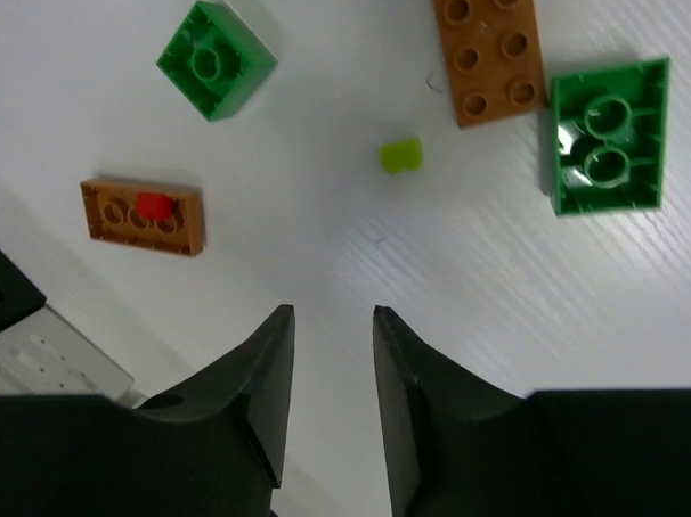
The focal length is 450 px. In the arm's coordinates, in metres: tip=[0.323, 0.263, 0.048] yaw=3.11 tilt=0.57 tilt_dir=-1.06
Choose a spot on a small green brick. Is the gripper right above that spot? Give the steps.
Small green brick: pixel (403, 155)
Going straight down, the gripper lands at: (376, 248)
Gap right in the picture ≈ 0.012 m
Gap up in the picture ≈ 0.044 m
Picture right, in the arm's axes = (cos(yaw), sin(yaw)) = (cos(3.11), sin(3.11)) = (-1.000, 0.032)
Picture up, in the arm's axes = (-sin(yaw), cos(yaw)) = (-0.032, -1.000)
Move = gap right · picture right + gap up · picture up = 0.012 · (-1.000, 0.032) + 0.044 · (-0.032, -1.000) = (-0.013, -0.044) m
New position = tip + move = (0.323, 0.263) + (-0.013, -0.044) = (0.310, 0.219) m
Length of the move = √((-0.013)² + (-0.044)²) = 0.046 m
Lined up (within 0.02 m)? 0.046 ≥ 0.02, so no
